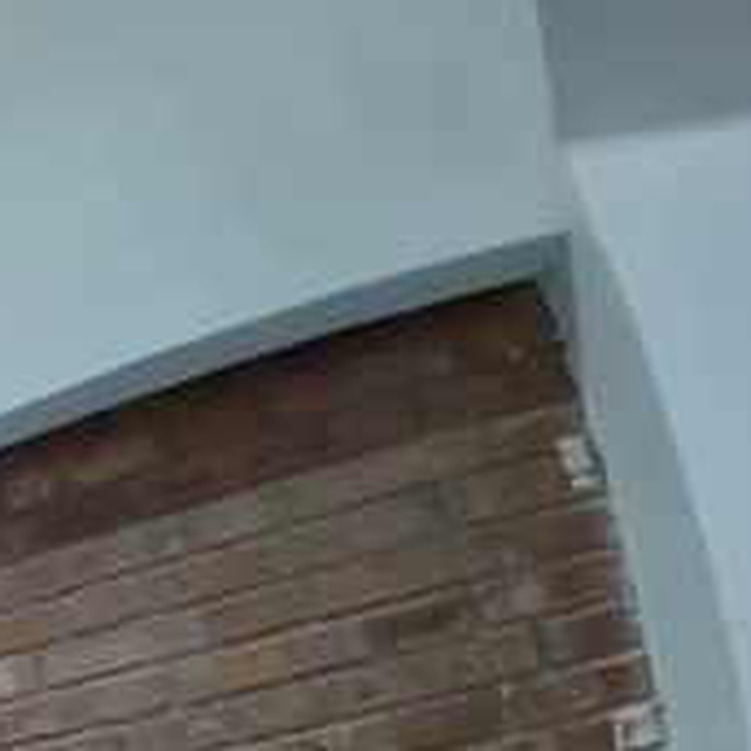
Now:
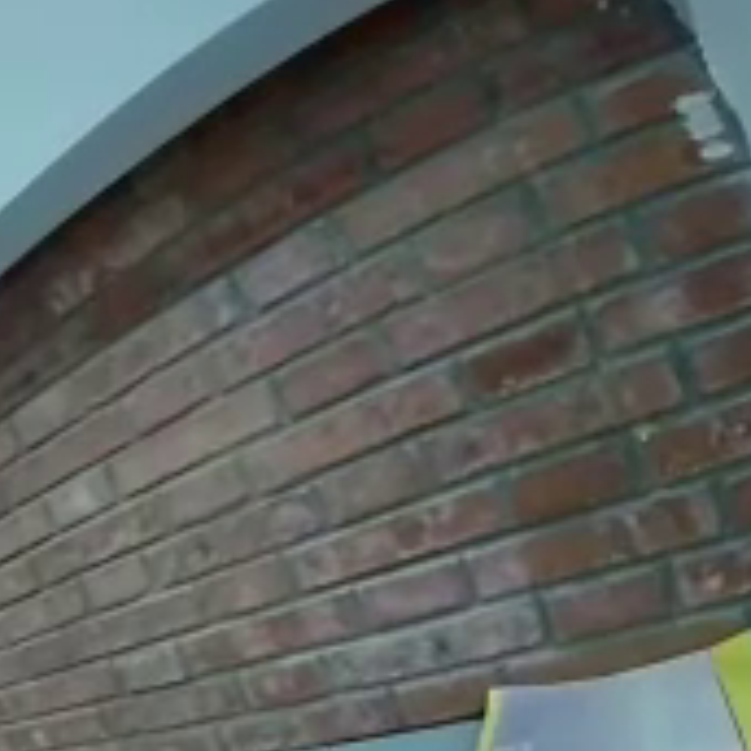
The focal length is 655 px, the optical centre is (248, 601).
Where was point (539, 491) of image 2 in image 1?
[421, 728]
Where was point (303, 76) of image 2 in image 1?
[276, 363]
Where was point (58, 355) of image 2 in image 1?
[4, 545]
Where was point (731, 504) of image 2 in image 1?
[569, 746]
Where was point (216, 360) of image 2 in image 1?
[158, 582]
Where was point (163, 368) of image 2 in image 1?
[107, 580]
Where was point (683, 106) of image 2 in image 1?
[563, 445]
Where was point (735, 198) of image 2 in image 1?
[592, 518]
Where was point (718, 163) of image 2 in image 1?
[583, 491]
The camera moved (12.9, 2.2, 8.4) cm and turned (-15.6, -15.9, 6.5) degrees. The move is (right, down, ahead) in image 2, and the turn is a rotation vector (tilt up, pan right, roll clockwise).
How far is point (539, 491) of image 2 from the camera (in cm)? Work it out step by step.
Same point in image 1: (421, 728)
Lens distortion: too large to triangulate
Estimated depth ~ 56.7 cm
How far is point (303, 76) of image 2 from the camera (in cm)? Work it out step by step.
Same point in image 1: (276, 363)
Lens distortion: too large to triangulate
Estimated depth ~ 53.2 cm
